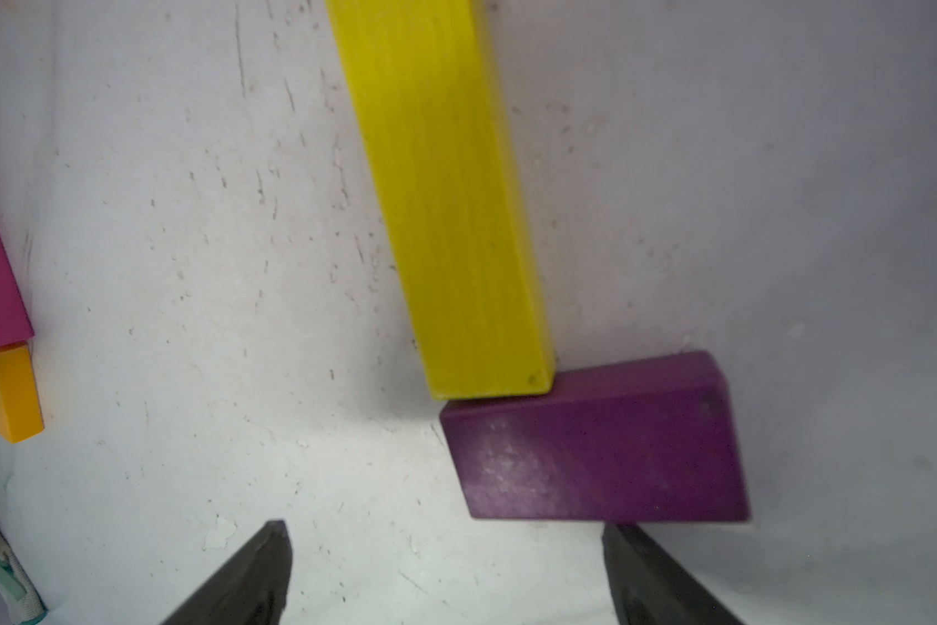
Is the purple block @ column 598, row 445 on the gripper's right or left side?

For the purple block @ column 598, row 445, it's right.

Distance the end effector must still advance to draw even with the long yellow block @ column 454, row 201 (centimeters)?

Around 1.7 cm forward.

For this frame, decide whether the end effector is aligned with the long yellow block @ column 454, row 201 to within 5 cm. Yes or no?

no

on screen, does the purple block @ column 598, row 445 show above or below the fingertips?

In the picture, the purple block @ column 598, row 445 is above the fingertips.

